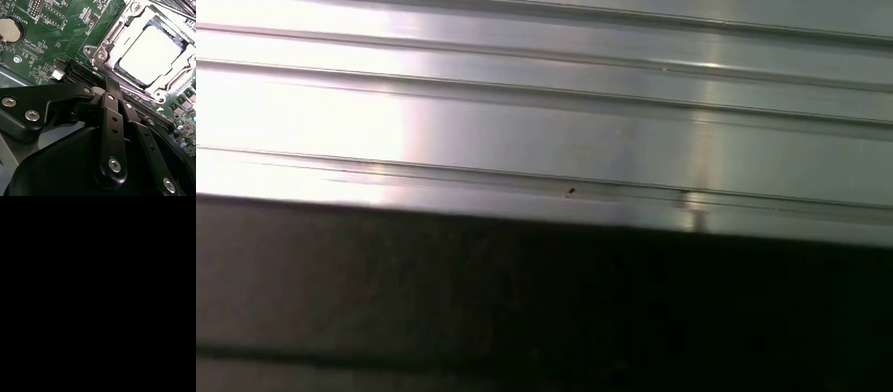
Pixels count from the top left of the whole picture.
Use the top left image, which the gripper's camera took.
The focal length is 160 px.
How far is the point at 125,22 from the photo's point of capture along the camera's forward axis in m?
0.13

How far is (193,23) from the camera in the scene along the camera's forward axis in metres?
0.13

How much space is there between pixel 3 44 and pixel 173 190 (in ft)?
0.53

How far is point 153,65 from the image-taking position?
147 millimetres

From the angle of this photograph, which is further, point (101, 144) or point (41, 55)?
point (41, 55)

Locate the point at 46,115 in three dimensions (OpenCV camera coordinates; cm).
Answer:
(-2.5, 0.9, 8.0)

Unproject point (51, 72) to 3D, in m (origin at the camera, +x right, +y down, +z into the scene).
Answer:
(-0.047, -0.026, 0.164)

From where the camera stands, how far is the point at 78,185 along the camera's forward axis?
59mm

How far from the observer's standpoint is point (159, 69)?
0.15 metres

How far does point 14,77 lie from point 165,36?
0.15m

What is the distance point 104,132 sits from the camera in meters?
0.08

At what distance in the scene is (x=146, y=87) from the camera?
16.2cm

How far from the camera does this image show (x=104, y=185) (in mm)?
61

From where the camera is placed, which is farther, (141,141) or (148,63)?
(148,63)

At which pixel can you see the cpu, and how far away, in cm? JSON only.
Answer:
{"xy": [151, 53], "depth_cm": 14.1}

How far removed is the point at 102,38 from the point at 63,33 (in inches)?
1.36

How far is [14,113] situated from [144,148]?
0.07 metres
